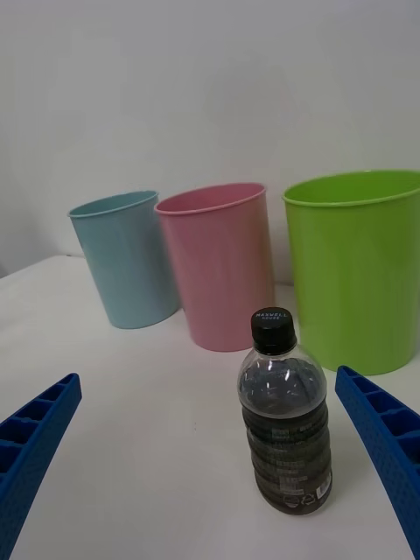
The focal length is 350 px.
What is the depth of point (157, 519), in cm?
31.1
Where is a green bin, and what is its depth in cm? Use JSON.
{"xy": [356, 257], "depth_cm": 35.8}
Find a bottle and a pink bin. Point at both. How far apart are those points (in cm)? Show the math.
Bottle: at (282, 397), depth ~ 24.3 cm
Pink bin: at (220, 254), depth ~ 45.1 cm
Offset across the image ~ 12.4 cm
Depth offset = 45.1 - 24.3 = 20.8 cm
Distance = sqrt(offset across the image**2 + depth offset**2) = sqrt(12.4**2 + 20.8**2) = 24.2 cm
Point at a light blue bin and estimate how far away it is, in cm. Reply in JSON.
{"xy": [124, 248], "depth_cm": 57.0}
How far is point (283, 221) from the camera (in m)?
0.63
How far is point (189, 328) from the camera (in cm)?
56.1
